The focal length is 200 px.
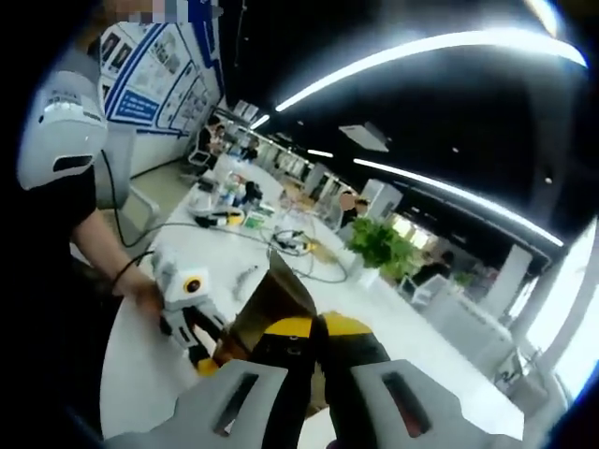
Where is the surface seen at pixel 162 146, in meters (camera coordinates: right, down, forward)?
(-2.831, -1.456, 2.652)

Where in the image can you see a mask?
[267,305]

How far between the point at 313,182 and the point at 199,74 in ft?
13.085

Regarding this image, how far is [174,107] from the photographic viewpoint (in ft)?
7.503

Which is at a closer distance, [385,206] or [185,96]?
[185,96]

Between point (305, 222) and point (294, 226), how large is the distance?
283 mm

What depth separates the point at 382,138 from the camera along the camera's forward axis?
3.440 meters

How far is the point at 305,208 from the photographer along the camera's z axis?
1.488m

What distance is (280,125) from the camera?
5153mm

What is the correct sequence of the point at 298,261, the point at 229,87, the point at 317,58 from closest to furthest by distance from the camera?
the point at 298,261
the point at 317,58
the point at 229,87

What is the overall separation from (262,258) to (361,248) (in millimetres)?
431

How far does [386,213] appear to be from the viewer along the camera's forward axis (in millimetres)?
5163

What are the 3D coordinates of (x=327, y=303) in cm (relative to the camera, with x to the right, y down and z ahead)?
(3.8, 25.5, 60.9)

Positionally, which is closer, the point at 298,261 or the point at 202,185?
the point at 298,261

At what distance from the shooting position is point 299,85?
3.186 metres

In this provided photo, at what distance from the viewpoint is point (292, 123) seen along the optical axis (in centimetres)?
513.6

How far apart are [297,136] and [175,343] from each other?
227.13 inches

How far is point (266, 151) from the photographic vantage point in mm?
5147
